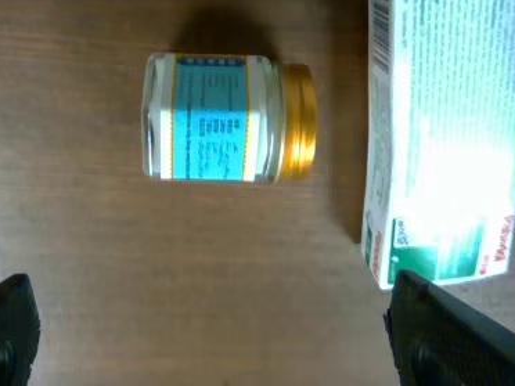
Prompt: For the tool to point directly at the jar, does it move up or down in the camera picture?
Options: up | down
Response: up

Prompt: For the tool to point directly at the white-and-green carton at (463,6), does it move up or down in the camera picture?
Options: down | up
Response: up

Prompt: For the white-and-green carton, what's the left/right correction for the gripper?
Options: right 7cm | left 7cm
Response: right 7cm

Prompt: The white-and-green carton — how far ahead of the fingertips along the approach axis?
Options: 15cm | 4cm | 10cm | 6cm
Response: 6cm

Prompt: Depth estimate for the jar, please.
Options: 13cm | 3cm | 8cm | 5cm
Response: 13cm

